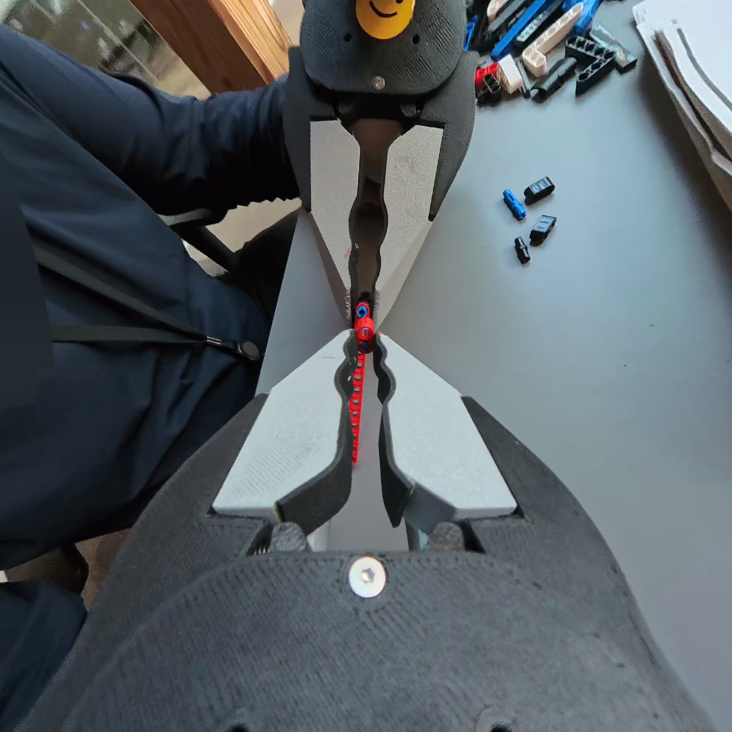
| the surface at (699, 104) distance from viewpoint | 14.8 centimeters |
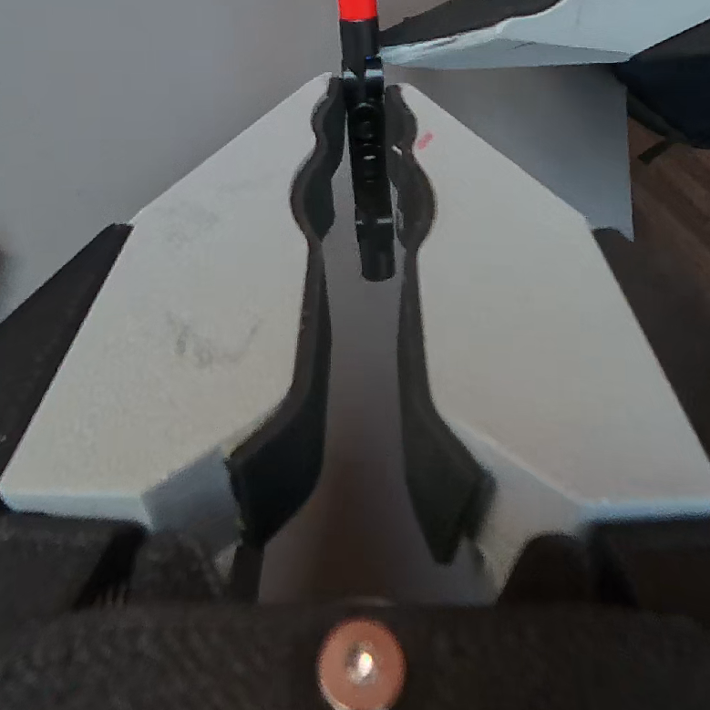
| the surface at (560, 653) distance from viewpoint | 5.8 centimeters |
